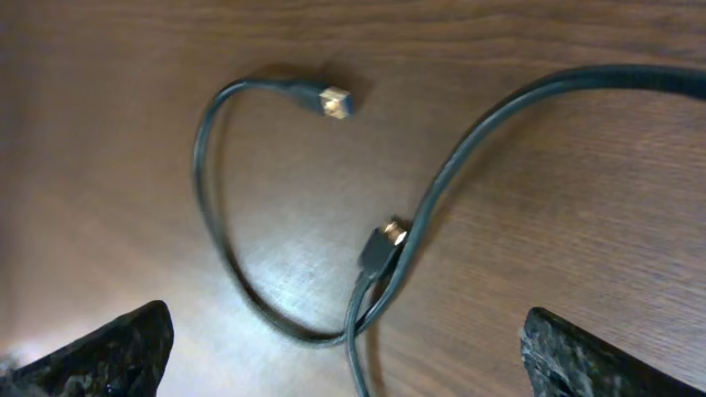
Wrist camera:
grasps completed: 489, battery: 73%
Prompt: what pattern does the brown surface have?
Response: streaky wood grain

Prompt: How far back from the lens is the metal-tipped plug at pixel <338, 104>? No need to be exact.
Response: 16cm.

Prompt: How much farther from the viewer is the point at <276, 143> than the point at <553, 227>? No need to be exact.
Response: 7cm.

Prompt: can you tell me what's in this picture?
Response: dark cabling with metal-tipped connectors lies curved across a brown wooden surface, with two dark gripper fingers poking in at the bottom corners.

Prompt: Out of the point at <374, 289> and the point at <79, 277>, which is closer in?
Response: The point at <374, 289>.

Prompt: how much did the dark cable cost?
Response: i can't tell what the cable cost from a photo.

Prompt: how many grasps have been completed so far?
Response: 489 grasps have been completed.

